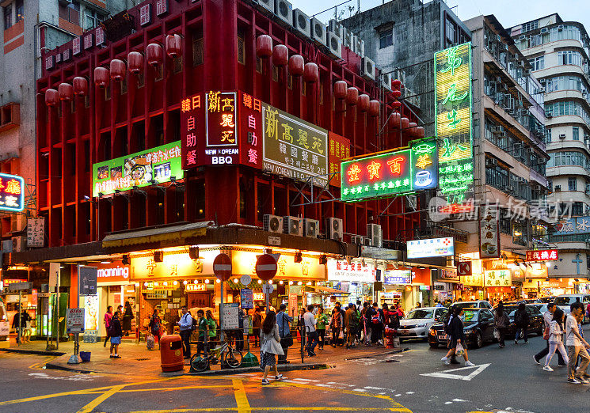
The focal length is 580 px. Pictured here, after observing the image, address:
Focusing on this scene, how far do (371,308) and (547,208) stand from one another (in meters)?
41.5

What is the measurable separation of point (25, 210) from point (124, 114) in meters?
8.35

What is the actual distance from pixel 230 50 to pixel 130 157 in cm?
649

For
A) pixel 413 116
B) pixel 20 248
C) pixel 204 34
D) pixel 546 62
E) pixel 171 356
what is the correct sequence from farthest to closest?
pixel 546 62
pixel 413 116
pixel 20 248
pixel 204 34
pixel 171 356

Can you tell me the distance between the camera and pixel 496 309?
24.0m

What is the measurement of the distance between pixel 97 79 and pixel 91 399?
18577 millimetres

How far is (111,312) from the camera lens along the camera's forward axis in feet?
78.3

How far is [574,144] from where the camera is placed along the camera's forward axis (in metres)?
74.1

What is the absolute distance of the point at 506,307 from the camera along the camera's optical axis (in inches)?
1091

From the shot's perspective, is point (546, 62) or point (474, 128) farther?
point (546, 62)

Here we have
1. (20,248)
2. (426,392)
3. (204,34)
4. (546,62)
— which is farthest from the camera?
(546,62)

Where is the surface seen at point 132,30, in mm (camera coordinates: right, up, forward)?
(-7735, 8394, 27530)

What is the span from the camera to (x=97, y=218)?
90.9 feet

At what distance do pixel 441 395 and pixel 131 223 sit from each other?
18.1 m

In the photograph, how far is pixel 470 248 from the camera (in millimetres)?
42063

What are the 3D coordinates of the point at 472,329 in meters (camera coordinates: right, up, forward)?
(6.74, -4.68, 22.07)

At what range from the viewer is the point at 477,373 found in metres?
15.4

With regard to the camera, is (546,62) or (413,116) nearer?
(413,116)

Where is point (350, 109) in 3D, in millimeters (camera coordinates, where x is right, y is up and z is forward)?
(3015, 5281, 31595)

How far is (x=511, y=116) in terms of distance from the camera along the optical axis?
4865cm

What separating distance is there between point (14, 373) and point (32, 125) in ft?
61.5

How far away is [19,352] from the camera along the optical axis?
24.7 metres
